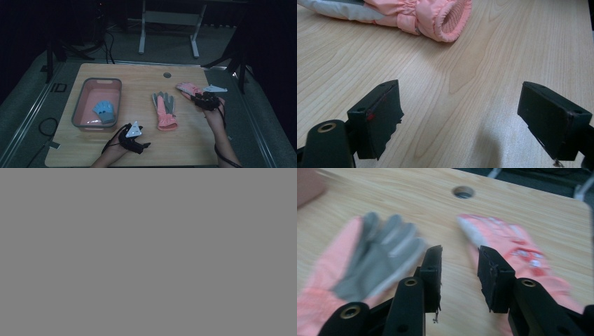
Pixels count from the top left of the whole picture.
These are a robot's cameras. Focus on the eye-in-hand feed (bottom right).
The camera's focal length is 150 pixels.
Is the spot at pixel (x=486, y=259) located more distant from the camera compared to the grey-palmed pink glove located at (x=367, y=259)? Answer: nope
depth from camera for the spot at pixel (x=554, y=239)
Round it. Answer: Somewhere near 26 centimetres.
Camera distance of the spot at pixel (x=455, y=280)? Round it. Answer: Depth: 22 centimetres.
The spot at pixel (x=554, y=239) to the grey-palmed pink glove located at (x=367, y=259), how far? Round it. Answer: 30 centimetres or so.
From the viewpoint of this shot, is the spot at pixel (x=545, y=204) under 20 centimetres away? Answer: nope
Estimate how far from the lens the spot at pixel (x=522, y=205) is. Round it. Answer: Maybe 31 centimetres.
